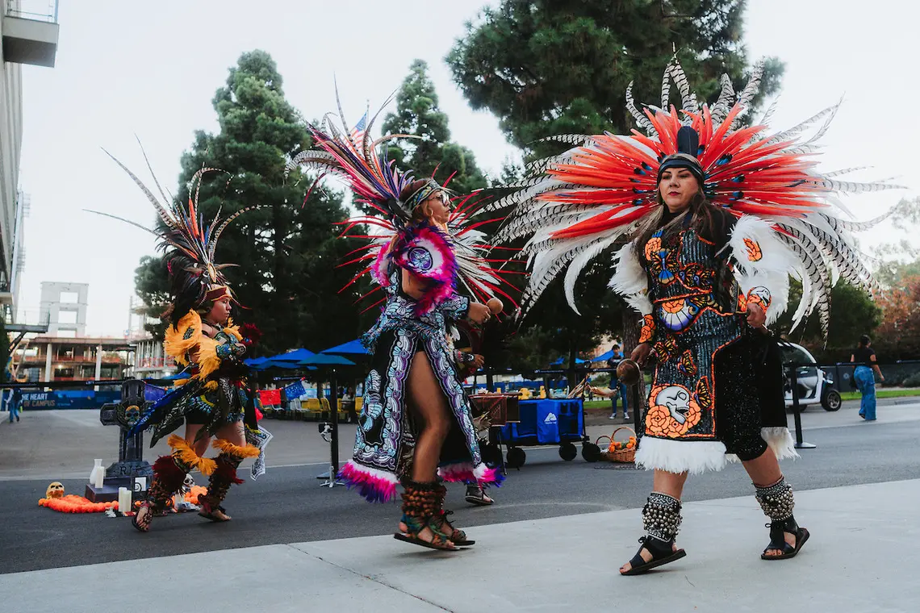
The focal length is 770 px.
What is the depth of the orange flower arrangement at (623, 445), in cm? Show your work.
Opposite edges: (608, 446), (636, 442)
Physical size ≈ 31.6 cm
Apparent size = sqrt((636 - 608)^2 + (446 - 442)^2) = 28 px
Depth = focal length * physical size / apparent size = 770 * 31.6 / 28 = 869.0 cm
